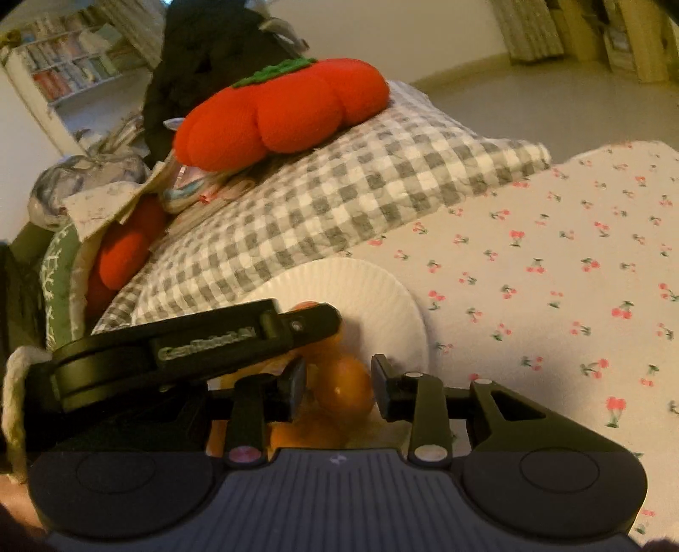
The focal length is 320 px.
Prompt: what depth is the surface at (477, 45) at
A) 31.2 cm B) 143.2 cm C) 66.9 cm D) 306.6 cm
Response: B

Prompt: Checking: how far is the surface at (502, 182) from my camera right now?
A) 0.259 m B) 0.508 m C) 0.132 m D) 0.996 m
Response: A

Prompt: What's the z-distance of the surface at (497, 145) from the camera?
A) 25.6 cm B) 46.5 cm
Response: A

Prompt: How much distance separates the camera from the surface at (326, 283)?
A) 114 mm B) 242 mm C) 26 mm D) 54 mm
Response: B

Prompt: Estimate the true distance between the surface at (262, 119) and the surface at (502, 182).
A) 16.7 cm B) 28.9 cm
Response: B

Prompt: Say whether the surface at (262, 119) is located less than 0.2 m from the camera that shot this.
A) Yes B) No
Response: B

